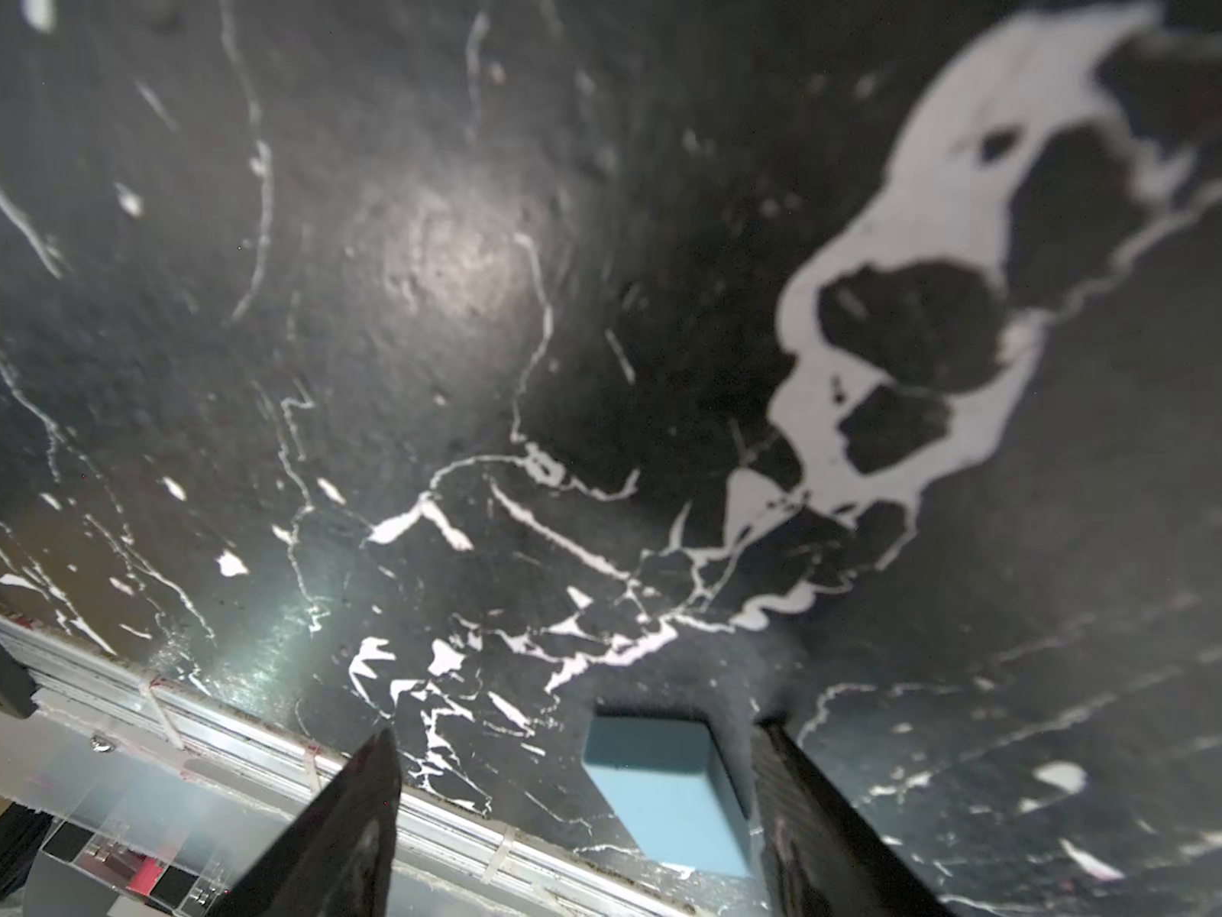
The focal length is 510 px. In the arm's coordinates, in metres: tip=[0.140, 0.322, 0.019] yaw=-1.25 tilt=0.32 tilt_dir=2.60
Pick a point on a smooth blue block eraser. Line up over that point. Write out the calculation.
Smooth blue block eraser: at (651, 762)
Where the gripper would land: (599, 703)
Offset right in the image ≈ 0.012 m
Offset up in the image ≈ -0.002 m
Image right, in the arm's axes = (cos(yaw), sin(yaw)) = (cos(-1.25), sin(-1.25)) = (0.315, -0.949)
Image up, in the arm's axes = (-sin(yaw), cos(yaw)) = (0.949, 0.315)
Move = offset right × image right + offset up × image up = 0.012 × (0.315, -0.949) + (-0.002) × (0.949, 0.315) = (0.002, -0.012) m
Goal = tip + move = (0.140, 0.322) + (0.002, -0.012) = (0.142, 0.310) m
Distance to move = √(0.002² + (-0.012)²) = 0.012 m
Already lined up (within 0.02 m)? 0.012 < 0.02, so yes
